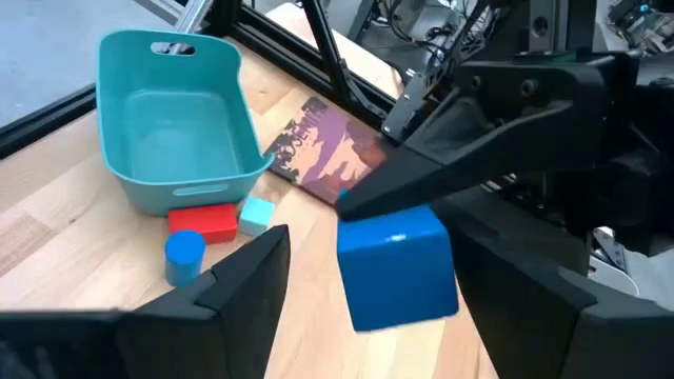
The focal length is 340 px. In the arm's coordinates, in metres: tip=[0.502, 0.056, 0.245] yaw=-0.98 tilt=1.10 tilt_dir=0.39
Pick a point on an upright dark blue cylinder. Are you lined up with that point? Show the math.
Upright dark blue cylinder: pixel (184, 253)
Spot straight below the gripper: (368, 244)
Offset right in the picture: about -0.070 m
Offset up in the picture: about 0.083 m, ignoring height (the point only appears below the landing spot because of the viewpoint)
Picture right, in the arm's axes = (cos(yaw), sin(yaw)) = (cos(-0.98), sin(-0.98)) = (0.557, -0.830)
Picture up, in the arm's axes = (-sin(yaw), cos(yaw)) = (0.830, 0.557)
Move = offset right * picture right + offset up * picture up = -0.070 * (0.557, -0.830) + 0.083 * (0.830, 0.557) = (0.030, 0.104) m
New position = tip + move = (0.502, 0.056) + (0.030, 0.104) = (0.532, 0.160) m
Distance to move = sqrt(0.030^2 + 0.104^2) = 0.108 m
Lined up (within 0.02 m)? 0.108 >= 0.02, so no
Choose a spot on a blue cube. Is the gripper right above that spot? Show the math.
Blue cube: pixel (399, 267)
Spot straight below the gripper: (368, 244)
Offset right in the picture: about 0.002 m
Offset up in the picture: about -0.015 m
Picture right, in the arm's axes = (cos(yaw), sin(yaw)) = (cos(-0.98), sin(-0.98)) = (0.557, -0.830)
Picture up, in the arm's axes = (-sin(yaw), cos(yaw)) = (0.830, 0.557)
Move = offset right * picture right + offset up * picture up = 0.002 * (0.557, -0.830) + (-0.015) * (0.830, 0.557) = (-0.011, -0.010) m
New position = tip + move = (0.502, 0.056) + (-0.011, -0.010) = (0.491, 0.046) m
Distance to move = sqrt((-0.011)^2 + (-0.010)^2) = 0.015 m
Lined up (within 0.02 m)? 0.015 < 0.02, so yes
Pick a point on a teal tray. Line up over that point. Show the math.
Teal tray: pixel (127, 63)
Spot straight below the gripper: (368, 244)
Offset right in the picture: about -0.186 m
Offset up in the picture: about 0.288 m
Picture right, in the arm's axes = (cos(yaw), sin(yaw)) = (cos(-0.98), sin(-0.98)) = (0.557, -0.830)
Picture up, in the arm's axes = (-sin(yaw), cos(yaw)) = (0.830, 0.557)
Move = offset right * picture right + offset up * picture up = -0.186 * (0.557, -0.830) + 0.288 * (0.830, 0.557) = (0.135, 0.315) m
New position = tip + move = (0.502, 0.056) + (0.135, 0.315) = (0.637, 0.371) m
Distance to move = sqrt(0.135^2 + 0.315^2) = 0.343 m
Already lined up (within 0.02 m)? 0.343 >= 0.02, so no
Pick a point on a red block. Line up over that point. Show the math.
Red block: pixel (202, 220)
Spot straight below the gripper: (368, 244)
Offset right in the picture: about -0.065 m
Offset up in the picture: about 0.126 m
Picture right, in the arm's axes = (cos(yaw), sin(yaw)) = (cos(-0.98), sin(-0.98)) = (0.557, -0.830)
Picture up, in the arm's axes = (-sin(yaw), cos(yaw)) = (0.830, 0.557)
Move = offset right * picture right + offset up * picture up = -0.065 * (0.557, -0.830) + 0.126 * (0.830, 0.557) = (0.068, 0.124) m
New position = tip + move = (0.502, 0.056) + (0.068, 0.124) = (0.570, 0.180) m
Distance to move = sqrt(0.068^2 + 0.124^2) = 0.141 m
Already lined up (within 0.02 m)? 0.141 >= 0.02, so no
